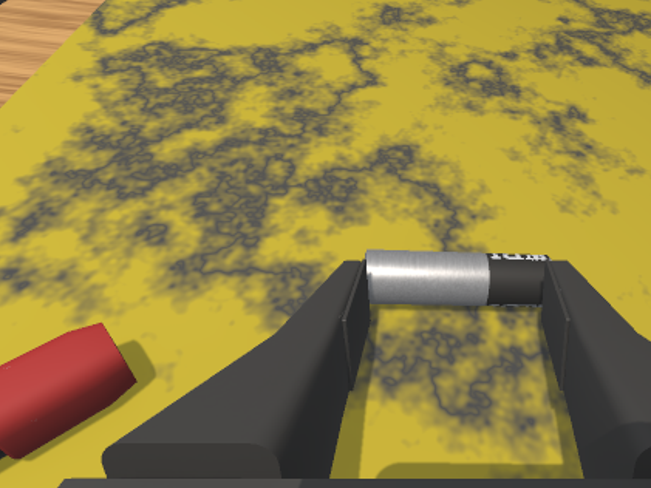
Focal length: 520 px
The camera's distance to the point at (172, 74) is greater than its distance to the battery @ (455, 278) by 9 centimeters.
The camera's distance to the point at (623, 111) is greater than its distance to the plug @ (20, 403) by 8 centimeters.
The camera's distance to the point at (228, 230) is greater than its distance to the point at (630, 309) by 3 centimeters.
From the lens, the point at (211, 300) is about 15 centimeters away.
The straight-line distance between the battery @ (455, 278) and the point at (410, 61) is 13 centimeters.
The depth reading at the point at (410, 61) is 23 centimeters.
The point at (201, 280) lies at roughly 15 centimeters from the camera.
